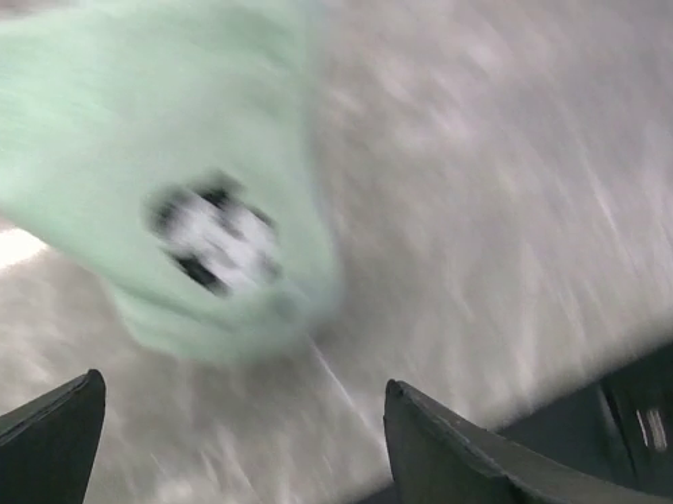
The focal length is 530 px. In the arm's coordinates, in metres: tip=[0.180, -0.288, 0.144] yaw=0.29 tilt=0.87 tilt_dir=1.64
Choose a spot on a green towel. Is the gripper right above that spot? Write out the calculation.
Green towel: at (135, 131)
Where the gripper would land: (189, 349)
Error right in the image ≈ -0.029 m
Error up in the image ≈ 0.111 m
Image right, in the arm's axes = (cos(yaw), sin(yaw)) = (cos(0.29), sin(0.29)) = (0.958, 0.286)
Image up, in the arm's axes = (-sin(yaw), cos(yaw)) = (-0.286, 0.958)
Move = error right * image right + error up * image up = -0.029 * (0.958, 0.286) + 0.111 * (-0.286, 0.958) = (-0.060, 0.098) m
Target = tip + move = (0.180, -0.288) + (-0.060, 0.098) = (0.120, -0.190) m
Length of the move = sqrt((-0.060)^2 + 0.098^2) = 0.115 m
Lined up (within 0.02 m)? 0.115 >= 0.02, so no
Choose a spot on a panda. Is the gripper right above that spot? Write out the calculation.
Panda: at (216, 239)
Where the gripper would land: (189, 349)
Error right in the image ≈ 0.013 m
Error up in the image ≈ 0.059 m
Image right, in the arm's axes = (cos(yaw), sin(yaw)) = (cos(0.29), sin(0.29)) = (0.958, 0.286)
Image up, in the arm's axes = (-sin(yaw), cos(yaw)) = (-0.286, 0.958)
Move = error right * image right + error up * image up = 0.013 * (0.958, 0.286) + 0.059 * (-0.286, 0.958) = (-0.004, 0.060) m
Target = tip + move = (0.180, -0.288) + (-0.004, 0.060) = (0.176, -0.228) m
Length of the move = sqrt((-0.004)^2 + 0.060^2) = 0.060 m
Lined up (within 0.02 m)? 0.060 >= 0.02, so no
